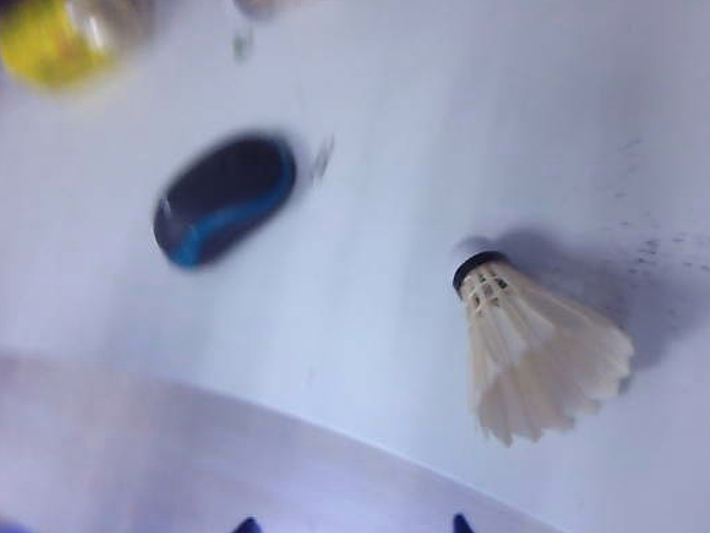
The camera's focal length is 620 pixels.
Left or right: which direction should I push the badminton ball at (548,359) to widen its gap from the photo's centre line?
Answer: right
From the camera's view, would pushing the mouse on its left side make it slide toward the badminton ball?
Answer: yes
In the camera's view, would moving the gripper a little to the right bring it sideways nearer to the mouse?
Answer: no
